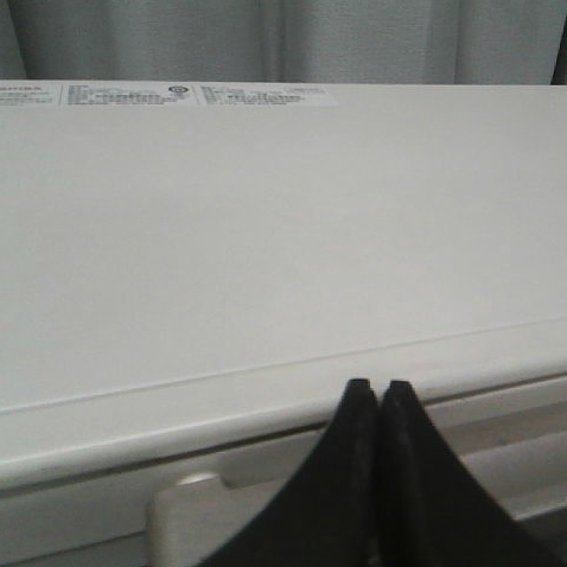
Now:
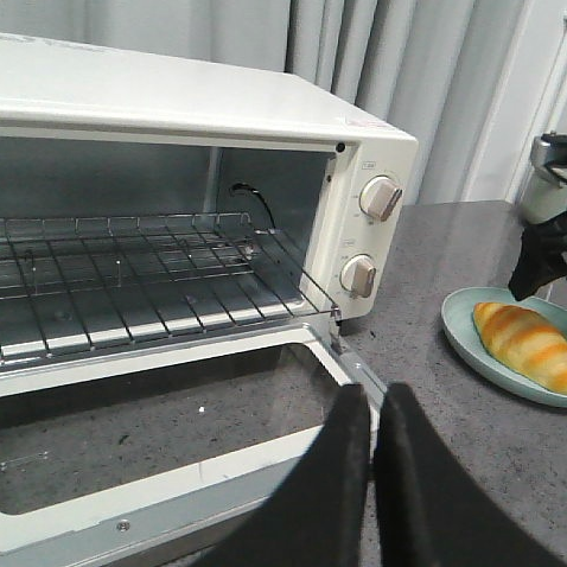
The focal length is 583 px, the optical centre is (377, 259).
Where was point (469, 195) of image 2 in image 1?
out of view
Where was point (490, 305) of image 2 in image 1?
out of view
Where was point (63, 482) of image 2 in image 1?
out of view
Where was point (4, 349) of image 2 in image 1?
out of view
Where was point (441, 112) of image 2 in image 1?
out of view
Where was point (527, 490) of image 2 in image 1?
out of view
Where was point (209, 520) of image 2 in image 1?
out of view
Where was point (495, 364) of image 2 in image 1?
out of view
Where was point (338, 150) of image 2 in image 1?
out of view
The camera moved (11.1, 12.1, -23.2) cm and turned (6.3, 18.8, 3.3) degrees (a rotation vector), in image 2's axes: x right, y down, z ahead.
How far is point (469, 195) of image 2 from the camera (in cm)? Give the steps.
Match in image 1: out of view, so can't triangulate
Depth ≈ 106.7 cm
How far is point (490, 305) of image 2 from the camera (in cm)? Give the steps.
Match in image 1: out of view, so can't triangulate
Depth ≈ 63.9 cm
